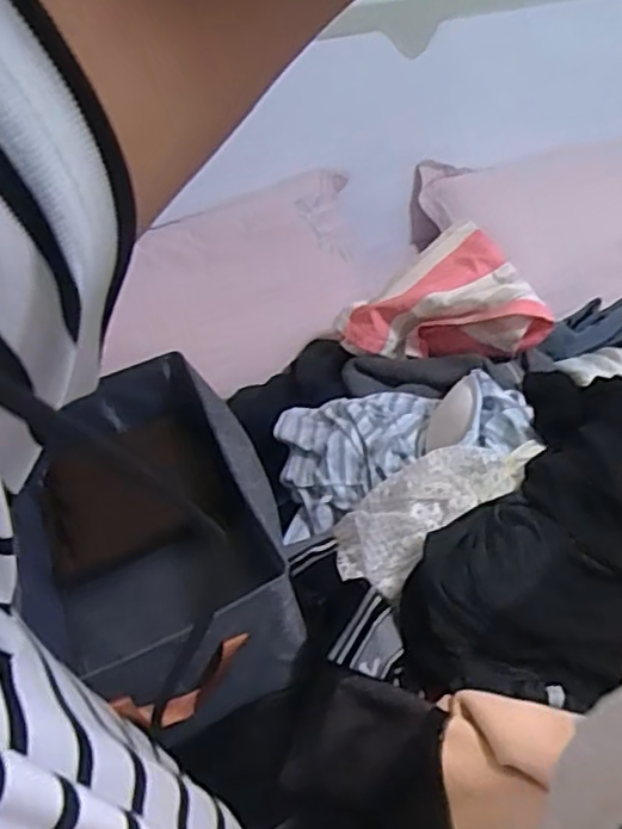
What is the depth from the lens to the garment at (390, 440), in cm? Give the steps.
Edge pixels: (279, 478), (531, 425)
True span across the view ≈ 34.9 cm
Span in the image = √((531 - 279)² + (478 - 425)²) = 258 px
Focal length ≈ 720 px
Depth = focal length · true span / span in the image = 720 · 34.9 / 258 = 97.4 cm
